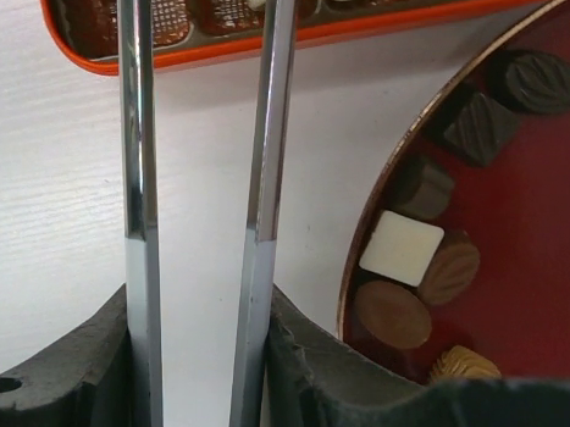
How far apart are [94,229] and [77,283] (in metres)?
0.03

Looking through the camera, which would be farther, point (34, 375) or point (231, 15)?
point (231, 15)

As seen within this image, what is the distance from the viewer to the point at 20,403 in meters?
0.06

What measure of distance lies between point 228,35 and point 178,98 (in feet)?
0.19

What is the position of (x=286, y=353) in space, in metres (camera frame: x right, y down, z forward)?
(0.000, 0.025, 0.093)

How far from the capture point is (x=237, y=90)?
0.755 feet

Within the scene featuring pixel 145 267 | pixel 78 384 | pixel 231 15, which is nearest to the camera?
pixel 78 384

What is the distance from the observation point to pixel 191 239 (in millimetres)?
244

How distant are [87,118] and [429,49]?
15.0cm

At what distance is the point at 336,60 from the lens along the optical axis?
9.10 inches

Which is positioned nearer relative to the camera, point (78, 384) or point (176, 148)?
point (78, 384)

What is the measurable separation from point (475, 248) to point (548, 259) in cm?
4.2

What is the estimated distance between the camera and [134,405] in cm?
10.3

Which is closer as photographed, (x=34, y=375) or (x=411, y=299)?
(x=34, y=375)

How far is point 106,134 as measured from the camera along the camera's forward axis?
0.752 ft

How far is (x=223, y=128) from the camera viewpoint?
233 mm

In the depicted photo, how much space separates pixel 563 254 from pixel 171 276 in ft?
0.58

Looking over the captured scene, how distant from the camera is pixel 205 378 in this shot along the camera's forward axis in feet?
0.86

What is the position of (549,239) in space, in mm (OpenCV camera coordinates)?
(116, 12, 254)

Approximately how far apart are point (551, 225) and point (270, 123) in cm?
19.7

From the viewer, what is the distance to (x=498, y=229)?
0.821 ft

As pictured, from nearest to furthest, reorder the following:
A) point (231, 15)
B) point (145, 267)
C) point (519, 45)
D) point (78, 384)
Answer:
1. point (78, 384)
2. point (145, 267)
3. point (231, 15)
4. point (519, 45)

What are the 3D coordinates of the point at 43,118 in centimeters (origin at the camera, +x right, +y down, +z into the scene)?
(-10.9, -4.3, 22.5)
